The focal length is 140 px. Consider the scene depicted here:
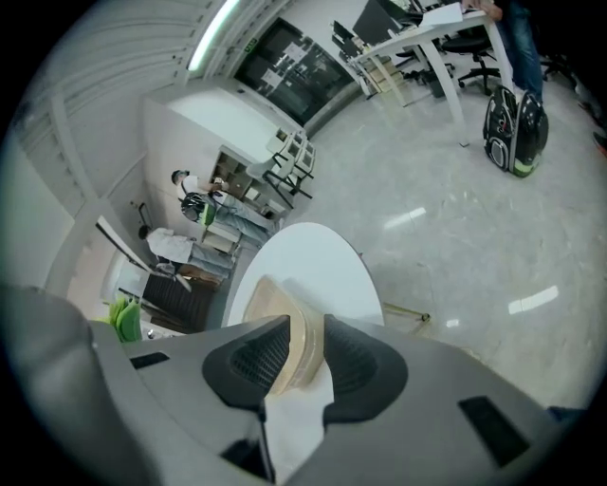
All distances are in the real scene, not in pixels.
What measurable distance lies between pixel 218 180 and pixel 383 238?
2211 millimetres

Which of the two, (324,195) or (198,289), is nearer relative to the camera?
(324,195)

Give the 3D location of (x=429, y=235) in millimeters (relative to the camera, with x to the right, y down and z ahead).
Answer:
(750, -54, 723)

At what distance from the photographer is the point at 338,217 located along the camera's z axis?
1439 millimetres

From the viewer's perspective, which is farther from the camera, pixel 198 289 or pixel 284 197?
pixel 198 289

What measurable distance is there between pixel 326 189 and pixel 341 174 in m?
0.277

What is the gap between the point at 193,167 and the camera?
6.609 feet

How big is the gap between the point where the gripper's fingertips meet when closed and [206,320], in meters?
5.144

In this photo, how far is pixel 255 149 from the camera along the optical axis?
2.024 m

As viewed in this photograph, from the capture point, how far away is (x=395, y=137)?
1216mm

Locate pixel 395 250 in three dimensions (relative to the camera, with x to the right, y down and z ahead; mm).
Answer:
(595, 37, 869)

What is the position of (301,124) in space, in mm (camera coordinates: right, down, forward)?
(-168, -3728, 3717)

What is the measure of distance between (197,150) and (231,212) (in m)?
1.280

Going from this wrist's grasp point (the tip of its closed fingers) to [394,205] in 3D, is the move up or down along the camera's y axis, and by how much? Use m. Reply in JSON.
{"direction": "up", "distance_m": 0.356}

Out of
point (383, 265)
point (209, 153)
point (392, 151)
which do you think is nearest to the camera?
point (383, 265)

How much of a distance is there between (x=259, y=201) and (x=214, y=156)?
107.6 centimetres

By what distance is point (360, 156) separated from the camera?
1.555 m

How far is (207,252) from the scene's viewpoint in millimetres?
2331

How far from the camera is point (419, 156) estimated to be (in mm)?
925

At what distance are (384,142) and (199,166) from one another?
287.0cm

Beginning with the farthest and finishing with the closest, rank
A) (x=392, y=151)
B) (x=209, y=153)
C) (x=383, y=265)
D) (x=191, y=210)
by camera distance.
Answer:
(x=209, y=153) > (x=191, y=210) > (x=392, y=151) > (x=383, y=265)

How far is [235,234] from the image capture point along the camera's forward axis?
3217mm

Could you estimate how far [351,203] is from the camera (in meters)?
1.375

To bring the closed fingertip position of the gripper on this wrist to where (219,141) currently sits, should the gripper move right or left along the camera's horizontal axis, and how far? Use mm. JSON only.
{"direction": "left", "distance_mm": 1282}

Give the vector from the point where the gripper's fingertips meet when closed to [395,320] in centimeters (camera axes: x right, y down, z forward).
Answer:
(51.3, 38.0, 58.6)

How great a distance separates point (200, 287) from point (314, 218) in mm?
4186

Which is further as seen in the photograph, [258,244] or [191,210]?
[258,244]
